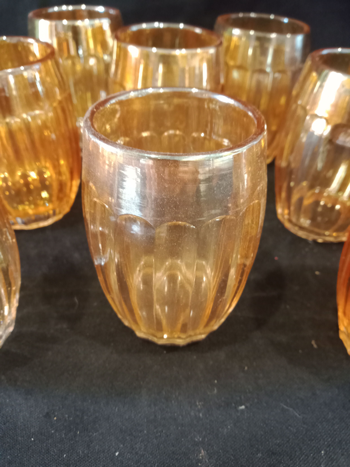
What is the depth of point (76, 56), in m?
0.26
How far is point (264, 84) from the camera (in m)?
0.24
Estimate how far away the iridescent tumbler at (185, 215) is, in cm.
16.2
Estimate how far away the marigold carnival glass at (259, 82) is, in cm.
28.2
